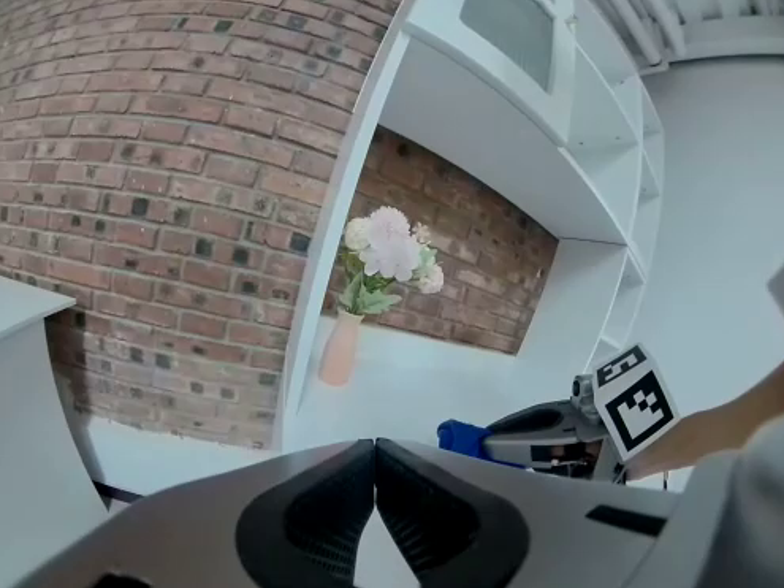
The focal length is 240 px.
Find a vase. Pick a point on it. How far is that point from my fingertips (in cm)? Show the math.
Where the fingertips would meet: at (388, 429), depth ~ 11.0 cm
Vase: at (341, 349), depth ~ 39.6 cm
Ahead = object depth - fingertip depth = 39.6 - 11.0 = 28.6 cm
Right of the fingertips ~ -5.8 cm
Down from the fingertips ~ -0.2 cm
Total distance = sqrt(ahead**2 + right**2 + down**2) = sqrt(28.6**2 + (-5.8)**2 + (-0.2)**2) = 29.2 cm
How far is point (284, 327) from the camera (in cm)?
55.8
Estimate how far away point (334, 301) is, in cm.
57.9
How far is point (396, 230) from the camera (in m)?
0.31
